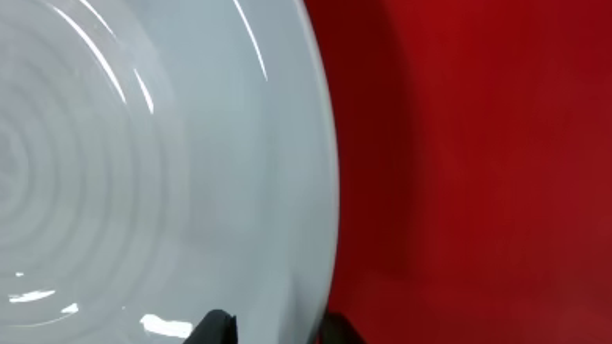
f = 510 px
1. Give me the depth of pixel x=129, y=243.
about 12.0 cm
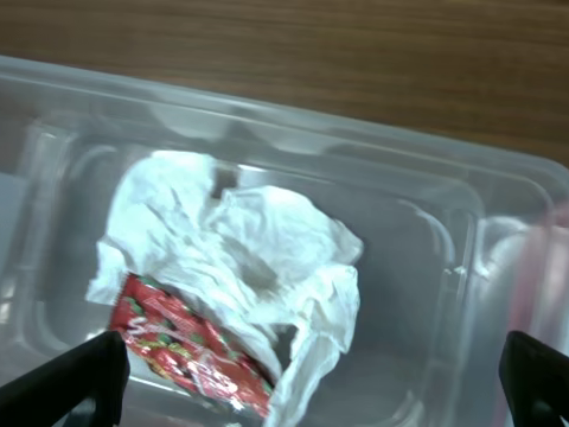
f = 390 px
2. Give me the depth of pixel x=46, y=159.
about 28.3 cm
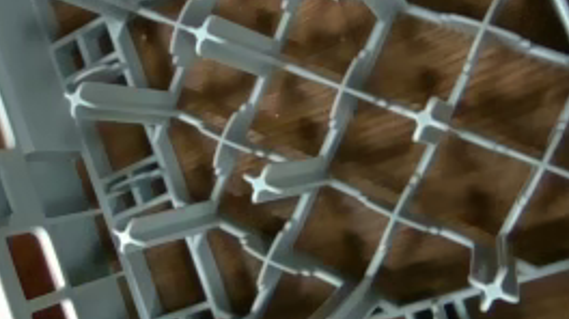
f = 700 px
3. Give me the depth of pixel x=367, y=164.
about 30.5 cm
